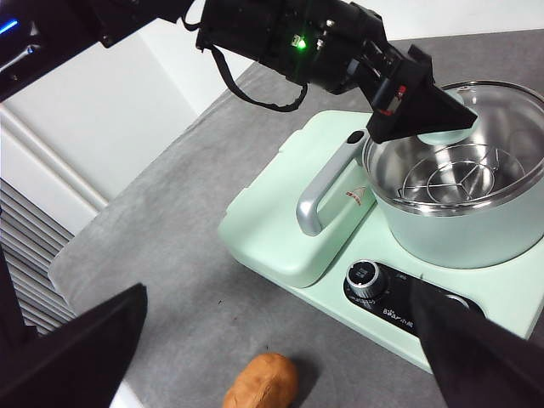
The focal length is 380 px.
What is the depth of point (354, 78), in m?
0.29
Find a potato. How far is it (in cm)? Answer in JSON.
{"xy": [262, 381], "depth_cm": 37.5}
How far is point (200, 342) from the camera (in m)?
0.50
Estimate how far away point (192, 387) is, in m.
0.47
